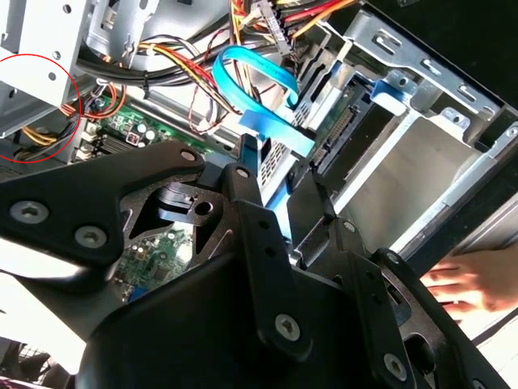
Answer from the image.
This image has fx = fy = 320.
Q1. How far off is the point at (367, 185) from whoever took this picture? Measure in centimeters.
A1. 28.7 cm

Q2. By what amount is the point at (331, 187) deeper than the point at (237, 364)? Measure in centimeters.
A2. 12.2 cm

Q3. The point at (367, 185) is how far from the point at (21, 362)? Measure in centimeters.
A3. 35.5 cm

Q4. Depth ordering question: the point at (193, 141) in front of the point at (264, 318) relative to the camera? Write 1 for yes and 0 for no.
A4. 0

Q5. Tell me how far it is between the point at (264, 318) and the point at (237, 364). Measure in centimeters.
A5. 1.0 cm

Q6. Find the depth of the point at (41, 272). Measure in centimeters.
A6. 6.2 cm

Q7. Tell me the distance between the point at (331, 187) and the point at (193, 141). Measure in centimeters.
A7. 17.4 cm

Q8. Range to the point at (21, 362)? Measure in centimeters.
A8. 29.2 cm

